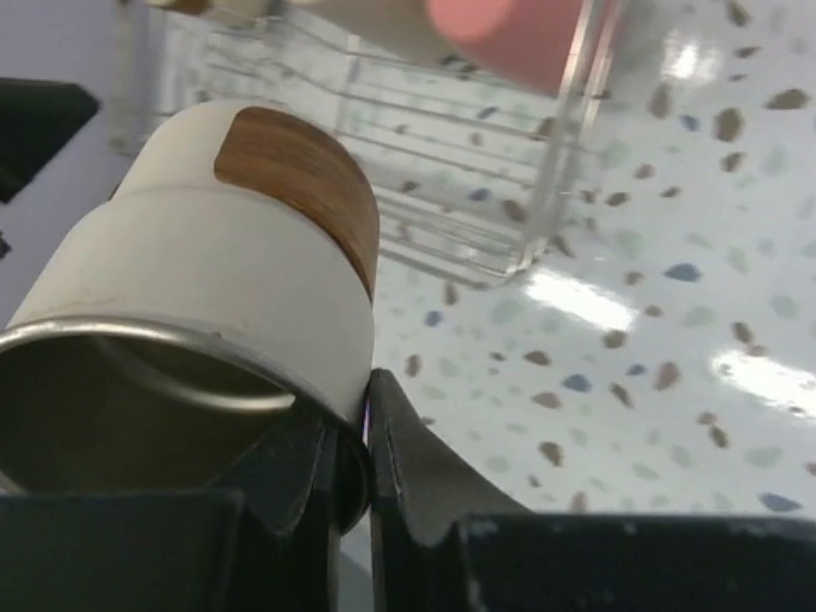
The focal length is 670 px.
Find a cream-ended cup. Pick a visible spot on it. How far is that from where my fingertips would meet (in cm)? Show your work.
Where the fingertips would meet: pixel (355, 381), depth ≈ 14.9 cm
Cream-ended cup: pixel (201, 304), depth ≈ 10.5 cm
Ahead = object depth - fingertip depth = 10.5 - 14.9 = -4.4 cm
Right of the fingertips ≈ -2.4 cm
Down from the fingertips ≈ -1.8 cm
Straight-line distance = √(ahead² + right² + down²) = √((-4.4)² + (-2.4)² + (-1.8)²) = 5.3 cm
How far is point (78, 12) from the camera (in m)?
0.656
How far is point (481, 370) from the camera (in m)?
0.502
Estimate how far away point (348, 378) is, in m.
0.118
